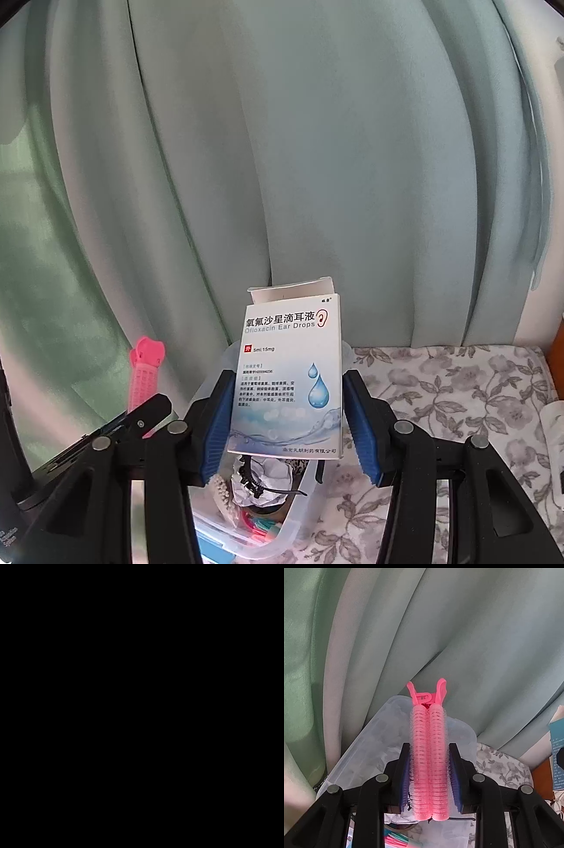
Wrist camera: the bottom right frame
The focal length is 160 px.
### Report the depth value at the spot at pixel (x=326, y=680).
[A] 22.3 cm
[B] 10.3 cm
A

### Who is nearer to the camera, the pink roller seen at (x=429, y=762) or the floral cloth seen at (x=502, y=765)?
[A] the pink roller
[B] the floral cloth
A

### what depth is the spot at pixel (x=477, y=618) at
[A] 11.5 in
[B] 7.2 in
A

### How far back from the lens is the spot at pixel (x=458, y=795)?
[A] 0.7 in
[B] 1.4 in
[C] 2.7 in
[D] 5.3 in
C

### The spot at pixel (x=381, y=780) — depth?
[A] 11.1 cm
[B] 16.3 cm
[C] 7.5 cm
C

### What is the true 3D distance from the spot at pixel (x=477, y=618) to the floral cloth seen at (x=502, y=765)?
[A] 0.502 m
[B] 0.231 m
A

